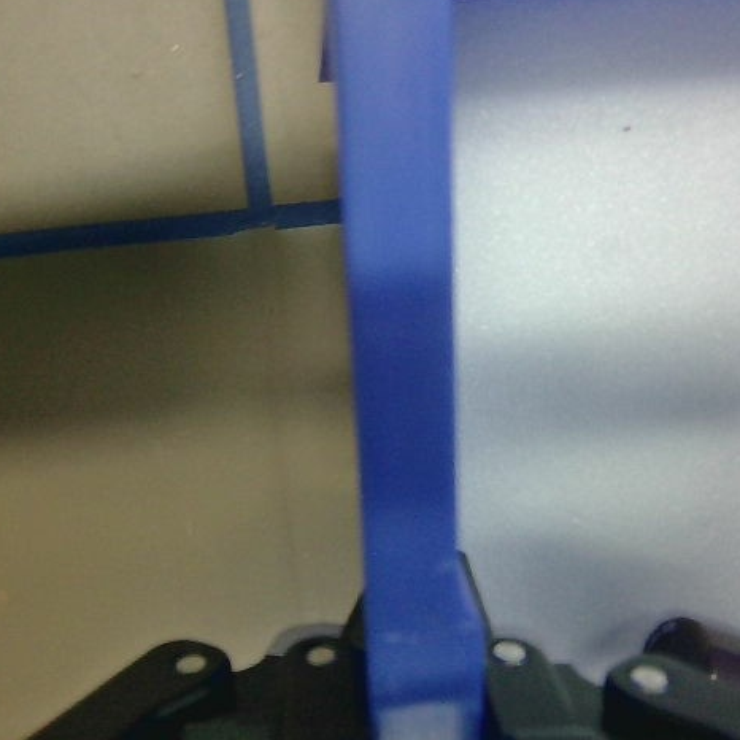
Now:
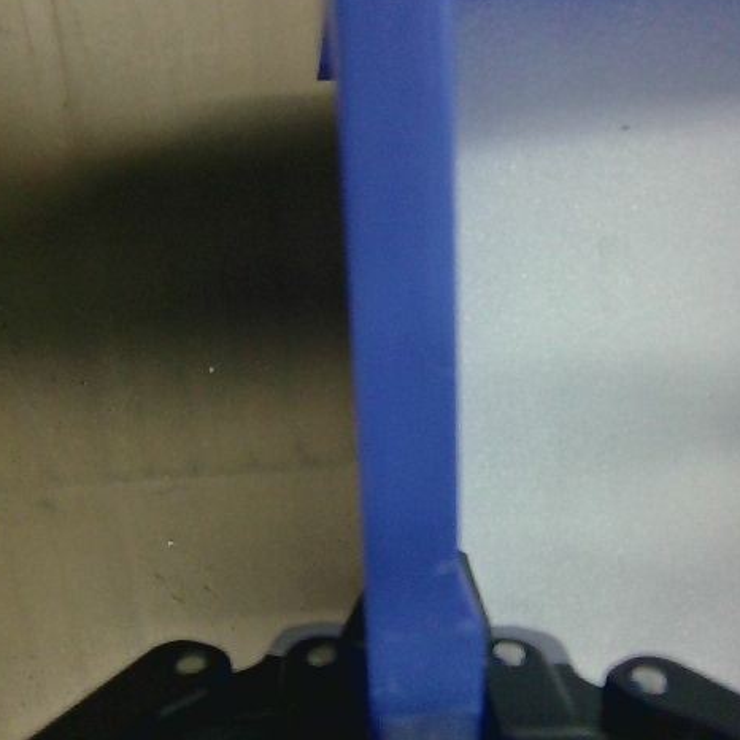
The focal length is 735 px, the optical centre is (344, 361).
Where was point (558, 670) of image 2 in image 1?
on the gripper
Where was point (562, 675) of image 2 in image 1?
on the gripper
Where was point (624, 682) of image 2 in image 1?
on the gripper
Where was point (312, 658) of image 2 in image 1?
on the gripper
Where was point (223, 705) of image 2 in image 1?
on the gripper
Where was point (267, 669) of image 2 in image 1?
on the gripper
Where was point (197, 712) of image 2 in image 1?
on the gripper
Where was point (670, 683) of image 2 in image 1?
on the gripper
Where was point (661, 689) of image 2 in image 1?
on the gripper
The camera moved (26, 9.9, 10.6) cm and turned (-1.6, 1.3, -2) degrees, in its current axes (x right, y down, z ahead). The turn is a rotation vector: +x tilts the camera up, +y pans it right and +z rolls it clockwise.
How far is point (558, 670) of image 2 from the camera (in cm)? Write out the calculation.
Match in image 1: it moves with the camera, so can't triangulate
Depth ~ 11.1 cm
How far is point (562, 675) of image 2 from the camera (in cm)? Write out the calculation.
Match in image 1: it moves with the camera, so can't triangulate
Depth ~ 11.0 cm
